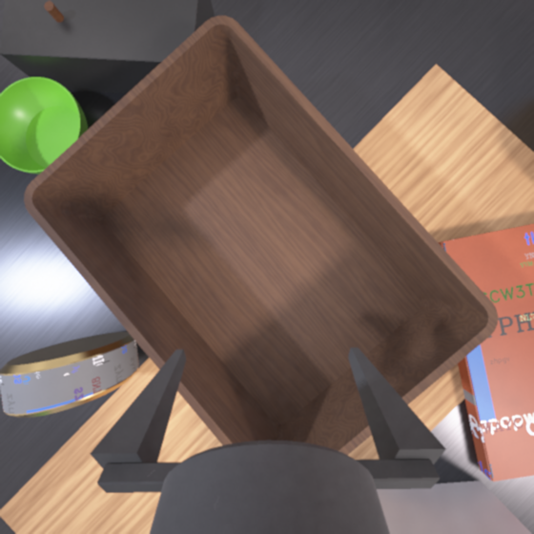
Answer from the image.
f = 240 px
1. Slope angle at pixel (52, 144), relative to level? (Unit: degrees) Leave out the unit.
0
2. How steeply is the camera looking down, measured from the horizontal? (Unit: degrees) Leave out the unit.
88
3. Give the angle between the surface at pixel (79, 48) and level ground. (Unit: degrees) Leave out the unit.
0
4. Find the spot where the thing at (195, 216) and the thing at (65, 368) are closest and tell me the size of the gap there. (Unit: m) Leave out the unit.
0.029
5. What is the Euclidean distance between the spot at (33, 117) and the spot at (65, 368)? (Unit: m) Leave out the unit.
0.256
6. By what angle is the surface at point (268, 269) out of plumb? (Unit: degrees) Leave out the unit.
90
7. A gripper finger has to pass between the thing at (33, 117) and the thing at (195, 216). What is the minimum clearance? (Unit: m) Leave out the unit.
0.045
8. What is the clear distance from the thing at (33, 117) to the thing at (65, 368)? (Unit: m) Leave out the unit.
0.158
